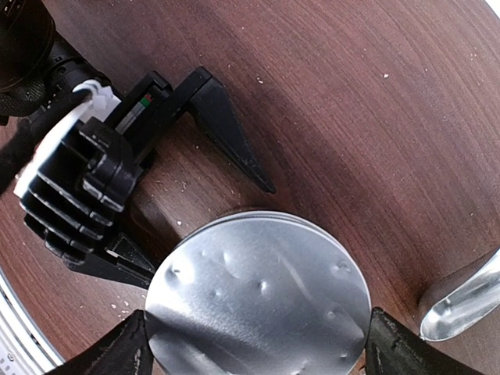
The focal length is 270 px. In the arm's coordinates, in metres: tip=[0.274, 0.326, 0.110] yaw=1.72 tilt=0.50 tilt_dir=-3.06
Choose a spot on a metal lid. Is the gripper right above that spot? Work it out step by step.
Metal lid: at (259, 294)
Going straight down, the gripper lands at: (258, 327)
Gap right in the picture ≈ 0.001 m
Gap up in the picture ≈ 0.017 m
Picture right, in the arm's axes = (cos(yaw), sin(yaw)) = (cos(1.72), sin(1.72)) = (-0.149, 0.989)
Picture up, in the arm's axes = (-sin(yaw), cos(yaw)) = (-0.989, -0.149)
Move = gap right · picture right + gap up · picture up = 0.001 · (-0.149, 0.989) + 0.017 · (-0.989, -0.149) = (-0.017, -0.002) m
Target = tip + move = (0.274, 0.326) + (-0.017, -0.002) = (0.257, 0.324) m
Distance to move = √((-0.017)² + (-0.002)²) = 0.017 m
Lined up (within 0.02 m)? 0.017 < 0.02, so yes
